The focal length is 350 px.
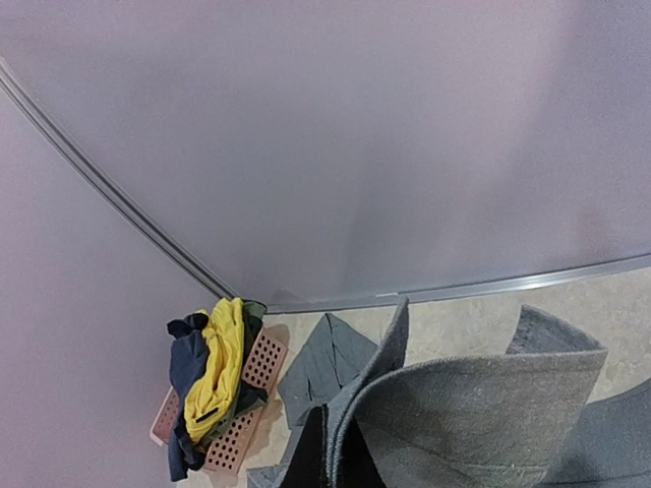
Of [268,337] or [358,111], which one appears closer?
[358,111]

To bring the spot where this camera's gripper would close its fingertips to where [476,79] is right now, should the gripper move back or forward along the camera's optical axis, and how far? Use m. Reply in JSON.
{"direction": "forward", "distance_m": 0.195}

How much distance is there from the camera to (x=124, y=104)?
44.0cm

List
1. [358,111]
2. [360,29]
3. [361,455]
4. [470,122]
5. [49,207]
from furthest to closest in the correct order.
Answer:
[49,207], [358,111], [470,122], [360,29], [361,455]

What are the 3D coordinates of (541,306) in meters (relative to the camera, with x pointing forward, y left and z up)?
(0.412, -0.296, -0.088)

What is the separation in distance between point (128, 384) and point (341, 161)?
0.586 meters

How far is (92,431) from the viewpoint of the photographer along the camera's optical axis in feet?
1.590

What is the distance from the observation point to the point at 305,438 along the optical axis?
0.074 meters

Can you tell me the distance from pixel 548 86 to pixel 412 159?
17.5 centimetres

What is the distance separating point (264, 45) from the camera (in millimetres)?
325

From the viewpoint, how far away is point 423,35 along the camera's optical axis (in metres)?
0.272

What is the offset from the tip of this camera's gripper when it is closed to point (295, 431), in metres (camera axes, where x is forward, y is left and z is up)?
(0.402, 0.052, -0.248)

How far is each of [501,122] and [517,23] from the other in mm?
106

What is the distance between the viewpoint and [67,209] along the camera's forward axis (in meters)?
0.540

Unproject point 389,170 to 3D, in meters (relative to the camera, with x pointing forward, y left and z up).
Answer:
(0.406, -0.074, 0.087)

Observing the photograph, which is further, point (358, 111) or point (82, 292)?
point (82, 292)

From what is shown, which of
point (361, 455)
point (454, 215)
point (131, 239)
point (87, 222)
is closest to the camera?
point (361, 455)

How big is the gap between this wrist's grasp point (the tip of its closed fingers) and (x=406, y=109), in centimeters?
32.2

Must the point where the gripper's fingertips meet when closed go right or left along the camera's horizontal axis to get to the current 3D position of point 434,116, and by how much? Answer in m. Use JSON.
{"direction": "right", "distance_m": 0.111}

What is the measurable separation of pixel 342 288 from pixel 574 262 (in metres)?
0.399

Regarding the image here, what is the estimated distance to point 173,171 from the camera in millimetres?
529

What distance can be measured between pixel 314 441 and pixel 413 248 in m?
0.446

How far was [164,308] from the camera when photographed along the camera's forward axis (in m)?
0.684

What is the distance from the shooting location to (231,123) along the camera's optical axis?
42.1cm

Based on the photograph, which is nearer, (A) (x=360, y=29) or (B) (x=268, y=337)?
(A) (x=360, y=29)

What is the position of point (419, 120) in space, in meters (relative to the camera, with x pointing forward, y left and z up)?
(0.344, -0.098, 0.129)

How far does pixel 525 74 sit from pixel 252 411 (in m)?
0.625
